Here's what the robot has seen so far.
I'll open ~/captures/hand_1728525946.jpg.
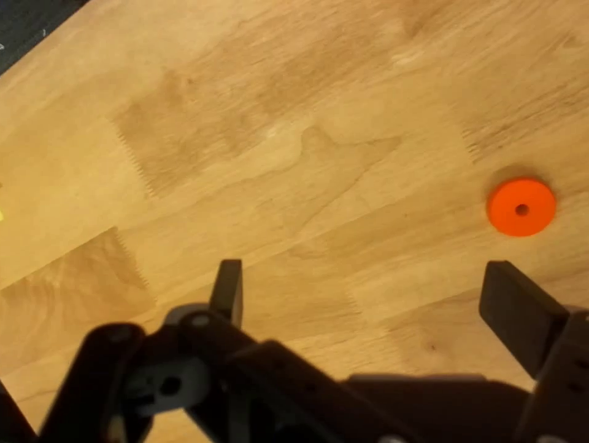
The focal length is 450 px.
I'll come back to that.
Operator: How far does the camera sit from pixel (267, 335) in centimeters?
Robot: 36.0 cm.
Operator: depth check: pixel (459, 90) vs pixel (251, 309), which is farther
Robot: Pixel (251, 309) is further.
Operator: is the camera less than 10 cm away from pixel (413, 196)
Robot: no
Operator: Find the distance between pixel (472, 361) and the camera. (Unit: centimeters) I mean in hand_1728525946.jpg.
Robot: Looks like 32.3 cm.
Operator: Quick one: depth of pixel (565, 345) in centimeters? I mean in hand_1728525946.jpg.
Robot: About 10.0 cm.
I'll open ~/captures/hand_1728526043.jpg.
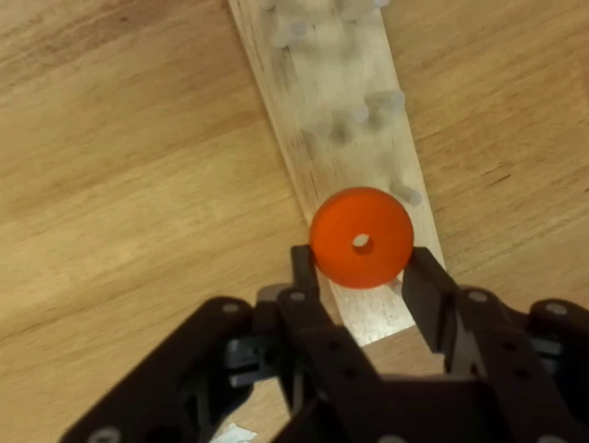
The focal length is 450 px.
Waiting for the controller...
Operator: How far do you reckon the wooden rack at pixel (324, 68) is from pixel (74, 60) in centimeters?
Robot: Just about 9.7 cm.
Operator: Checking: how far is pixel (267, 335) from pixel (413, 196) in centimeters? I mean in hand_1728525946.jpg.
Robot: Around 15.9 cm.
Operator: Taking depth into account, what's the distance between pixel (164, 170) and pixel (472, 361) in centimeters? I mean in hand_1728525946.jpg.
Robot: Looks like 26.5 cm.
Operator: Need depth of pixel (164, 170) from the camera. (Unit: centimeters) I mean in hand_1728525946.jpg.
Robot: Its depth is about 34.1 cm.
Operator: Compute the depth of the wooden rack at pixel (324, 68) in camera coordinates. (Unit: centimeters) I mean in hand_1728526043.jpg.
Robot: Approximately 17.7 cm.
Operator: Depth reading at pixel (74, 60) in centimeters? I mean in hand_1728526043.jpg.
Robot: Roughly 17.0 cm from the viewpoint.
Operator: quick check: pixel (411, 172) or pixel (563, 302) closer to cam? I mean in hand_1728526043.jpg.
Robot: I'd say pixel (563, 302).
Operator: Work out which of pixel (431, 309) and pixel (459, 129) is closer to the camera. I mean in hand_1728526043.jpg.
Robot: Pixel (431, 309) is the nearer one.
